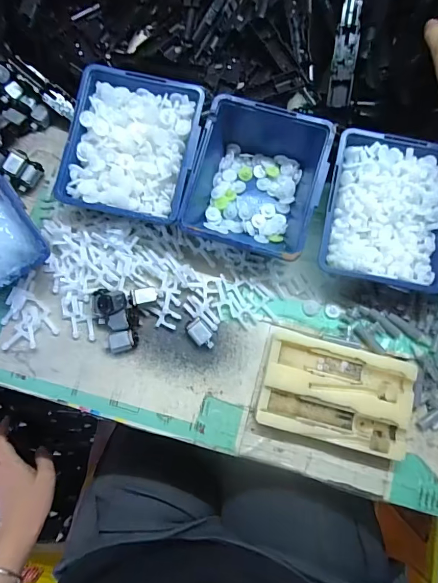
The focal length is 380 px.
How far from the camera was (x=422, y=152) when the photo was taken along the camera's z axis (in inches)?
14.20

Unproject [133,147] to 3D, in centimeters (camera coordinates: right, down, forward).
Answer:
(-8.5, -14.3, 37.4)

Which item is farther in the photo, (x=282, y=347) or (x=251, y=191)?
(x=251, y=191)

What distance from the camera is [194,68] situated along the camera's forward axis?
425 mm

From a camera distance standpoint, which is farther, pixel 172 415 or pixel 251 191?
pixel 251 191

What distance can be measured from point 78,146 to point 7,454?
0.370 metres

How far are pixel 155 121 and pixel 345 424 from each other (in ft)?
1.135

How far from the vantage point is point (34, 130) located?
17.10 inches

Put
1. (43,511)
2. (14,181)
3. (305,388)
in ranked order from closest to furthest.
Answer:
(305,388) < (14,181) < (43,511)

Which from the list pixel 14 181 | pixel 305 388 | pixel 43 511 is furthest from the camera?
pixel 43 511

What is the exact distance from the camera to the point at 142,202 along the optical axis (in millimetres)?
371

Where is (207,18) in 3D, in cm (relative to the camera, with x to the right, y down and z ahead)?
(-1.3, -31.3, 43.2)

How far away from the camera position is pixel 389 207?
1.199 ft

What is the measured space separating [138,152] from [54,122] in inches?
5.34

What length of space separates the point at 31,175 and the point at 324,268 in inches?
12.61

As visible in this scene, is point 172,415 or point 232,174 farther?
point 232,174

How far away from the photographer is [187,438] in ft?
1.183

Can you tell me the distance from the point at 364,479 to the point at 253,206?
0.961ft

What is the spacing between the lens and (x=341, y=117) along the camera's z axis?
0.405 meters

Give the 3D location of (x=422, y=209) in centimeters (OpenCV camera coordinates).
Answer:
(19.5, -7.9, 36.1)

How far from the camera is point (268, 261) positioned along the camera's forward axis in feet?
1.300

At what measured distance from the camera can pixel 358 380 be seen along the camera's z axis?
36.0 cm

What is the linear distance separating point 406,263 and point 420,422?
15.5 centimetres
